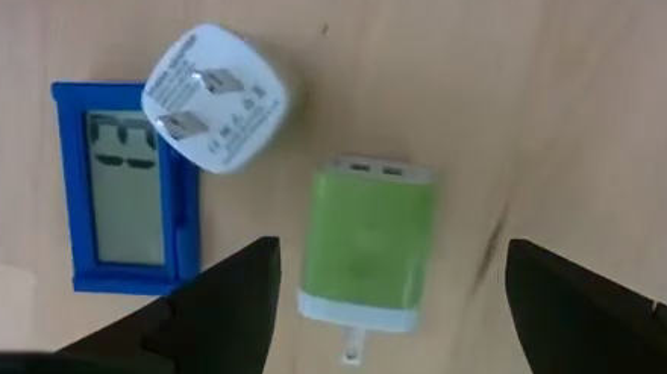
Q: Suppose the picture is shown in a mirror. Does the white plug then appear on the right?
A. yes B. no
A: A
Q: Slicing the image top to bottom at a point between the green charger and the white plug, would the white plug be in the left or right half?
A. left B. right
A: A
Q: Looking from the bottom of the picture upward, is the green charger seen later than the white plug?
A. no B. yes
A: A
